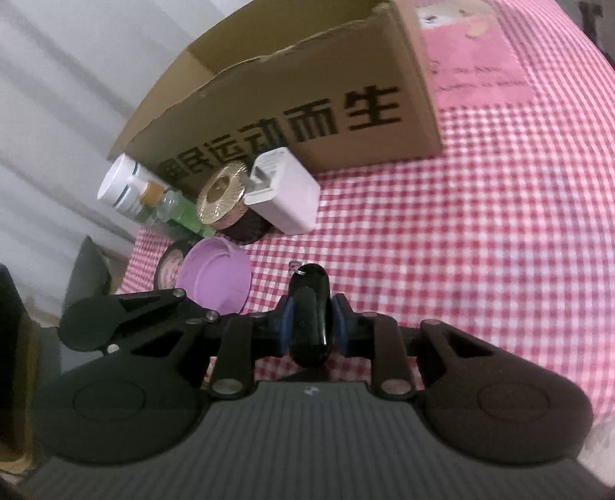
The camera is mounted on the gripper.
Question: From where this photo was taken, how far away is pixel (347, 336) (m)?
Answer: 0.093 m

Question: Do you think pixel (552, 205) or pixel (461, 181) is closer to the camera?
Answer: pixel (552, 205)

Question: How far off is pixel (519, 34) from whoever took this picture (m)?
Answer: 0.173 m

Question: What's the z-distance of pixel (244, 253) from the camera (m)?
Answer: 0.213 m

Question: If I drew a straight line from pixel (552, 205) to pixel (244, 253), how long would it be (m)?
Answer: 0.212 m

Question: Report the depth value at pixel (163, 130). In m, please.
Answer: 0.190 m

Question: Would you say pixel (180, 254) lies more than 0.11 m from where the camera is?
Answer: yes

